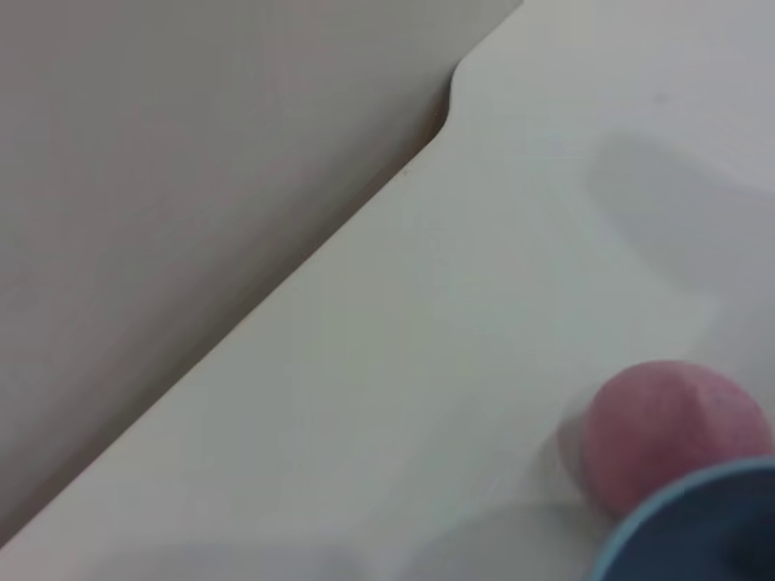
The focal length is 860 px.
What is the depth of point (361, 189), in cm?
45.6
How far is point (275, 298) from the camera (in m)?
0.390
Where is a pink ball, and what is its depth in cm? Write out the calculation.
Position in the image: (669, 434)
Opposite edges: (566, 467), (746, 391)
Apparent size = sqrt((746 - 566)**2 + (467 - 391)**2) = 195 px
Actual size ~ 6.8 cm
Distance = focal length * actual size / apparent size = 860 * 6.8 / 195 = 30.0 cm
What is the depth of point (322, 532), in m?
0.323
